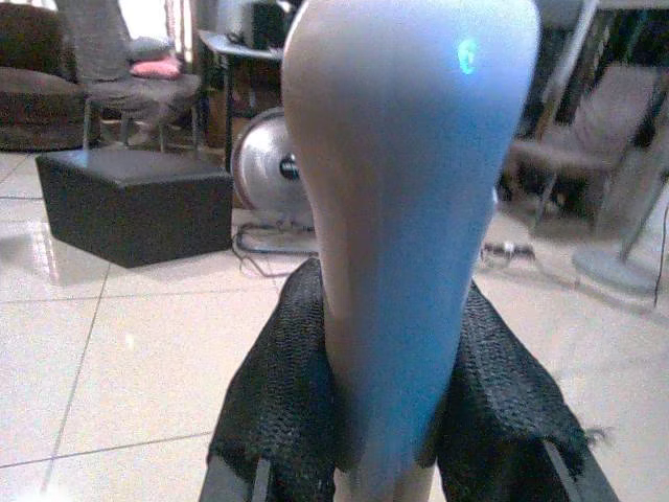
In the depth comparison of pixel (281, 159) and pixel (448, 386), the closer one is pixel (448, 386).
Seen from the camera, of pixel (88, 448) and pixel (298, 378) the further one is pixel (88, 448).
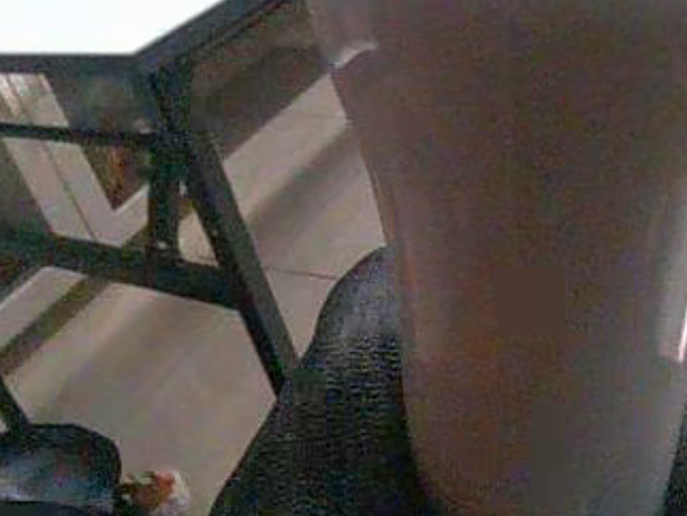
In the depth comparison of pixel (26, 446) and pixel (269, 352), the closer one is pixel (269, 352).
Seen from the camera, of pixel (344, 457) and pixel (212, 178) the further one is pixel (212, 178).
